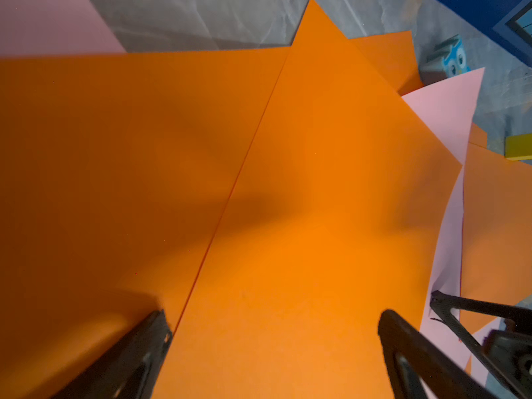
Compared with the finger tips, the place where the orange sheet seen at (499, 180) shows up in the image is higher.
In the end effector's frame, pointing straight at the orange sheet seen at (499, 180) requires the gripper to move down.
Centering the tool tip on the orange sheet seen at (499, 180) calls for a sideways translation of 12.3 inches right.
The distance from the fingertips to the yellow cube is 16.5 inches.
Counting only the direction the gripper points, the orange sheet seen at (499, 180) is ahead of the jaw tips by 8.8 inches.
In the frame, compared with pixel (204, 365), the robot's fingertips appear higher.
